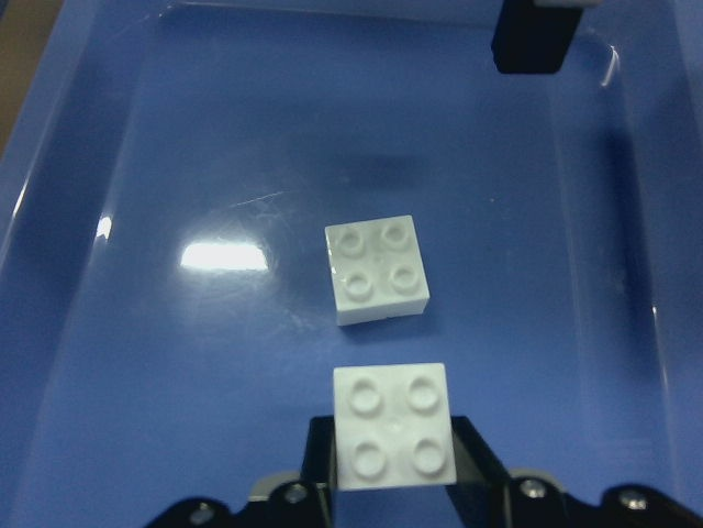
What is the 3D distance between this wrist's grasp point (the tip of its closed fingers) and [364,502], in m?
0.023

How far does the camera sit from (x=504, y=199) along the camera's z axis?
20.9 centimetres

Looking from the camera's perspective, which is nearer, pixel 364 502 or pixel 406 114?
pixel 364 502

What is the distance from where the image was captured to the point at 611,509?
10.2cm

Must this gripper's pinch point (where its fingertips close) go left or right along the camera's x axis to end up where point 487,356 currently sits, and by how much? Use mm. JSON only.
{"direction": "right", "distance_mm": 37}

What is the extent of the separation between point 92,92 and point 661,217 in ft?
0.752

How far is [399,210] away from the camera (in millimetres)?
207

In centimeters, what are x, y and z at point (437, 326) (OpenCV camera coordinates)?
(3.1, 2.3, 19.0)

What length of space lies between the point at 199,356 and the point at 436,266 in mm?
94

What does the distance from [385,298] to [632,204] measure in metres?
0.116

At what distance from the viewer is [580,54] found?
237 mm

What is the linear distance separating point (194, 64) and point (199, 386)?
144 millimetres

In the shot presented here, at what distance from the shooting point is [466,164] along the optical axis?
0.705 ft

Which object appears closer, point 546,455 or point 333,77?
point 546,455

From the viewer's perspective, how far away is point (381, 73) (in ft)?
0.759

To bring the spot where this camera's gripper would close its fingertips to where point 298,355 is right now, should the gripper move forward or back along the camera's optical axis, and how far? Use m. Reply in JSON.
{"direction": "forward", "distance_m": 0.024}

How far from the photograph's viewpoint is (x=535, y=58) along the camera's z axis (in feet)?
0.517

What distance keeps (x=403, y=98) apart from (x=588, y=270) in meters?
0.106

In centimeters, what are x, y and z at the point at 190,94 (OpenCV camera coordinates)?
(-7.2, -7.5, 22.5)

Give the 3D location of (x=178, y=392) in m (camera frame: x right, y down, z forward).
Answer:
(-0.061, 0.045, 0.179)

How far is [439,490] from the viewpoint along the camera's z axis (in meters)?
0.169

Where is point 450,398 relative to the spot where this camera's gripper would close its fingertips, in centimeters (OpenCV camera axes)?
(2.2, -1.0, 2.0)

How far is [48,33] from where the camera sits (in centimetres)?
23.8

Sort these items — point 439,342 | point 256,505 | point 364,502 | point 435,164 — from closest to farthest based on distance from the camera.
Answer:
point 256,505, point 364,502, point 439,342, point 435,164

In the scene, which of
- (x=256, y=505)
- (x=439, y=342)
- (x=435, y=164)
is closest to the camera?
(x=256, y=505)

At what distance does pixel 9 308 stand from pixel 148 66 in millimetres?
123

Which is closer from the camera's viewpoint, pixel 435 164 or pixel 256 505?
pixel 256 505
